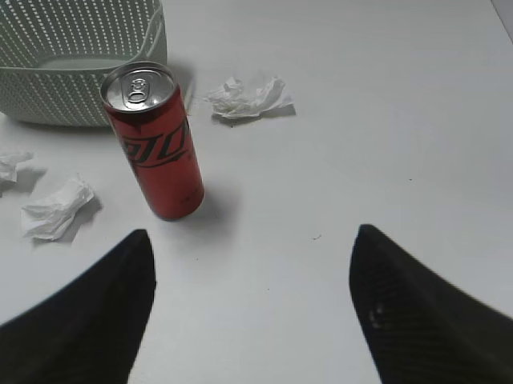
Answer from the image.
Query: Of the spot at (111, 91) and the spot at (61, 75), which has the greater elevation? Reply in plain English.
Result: Of the spot at (111, 91) and the spot at (61, 75), the spot at (111, 91) is higher.
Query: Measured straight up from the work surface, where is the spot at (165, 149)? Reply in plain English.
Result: Relative to the work surface, the height of the spot at (165, 149) is 102 mm.
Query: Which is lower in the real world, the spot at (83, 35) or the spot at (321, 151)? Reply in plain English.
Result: Of the spot at (83, 35) and the spot at (321, 151), the spot at (321, 151) is lower.
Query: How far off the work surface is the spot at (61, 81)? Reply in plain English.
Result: Relative to the work surface, the height of the spot at (61, 81) is 82 mm.
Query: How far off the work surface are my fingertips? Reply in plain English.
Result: The fingertips are 218 mm off the work surface.
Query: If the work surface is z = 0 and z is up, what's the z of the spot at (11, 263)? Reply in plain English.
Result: The spot at (11, 263) is 0 mm above the work surface.
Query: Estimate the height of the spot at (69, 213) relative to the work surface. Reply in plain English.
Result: The spot at (69, 213) is 16 mm above the work surface.
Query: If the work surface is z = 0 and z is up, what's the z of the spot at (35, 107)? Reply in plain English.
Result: Measured up from the work surface, the spot at (35, 107) is at 45 mm.
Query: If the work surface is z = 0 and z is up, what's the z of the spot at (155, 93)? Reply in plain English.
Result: Relative to the work surface, the height of the spot at (155, 93) is 143 mm.
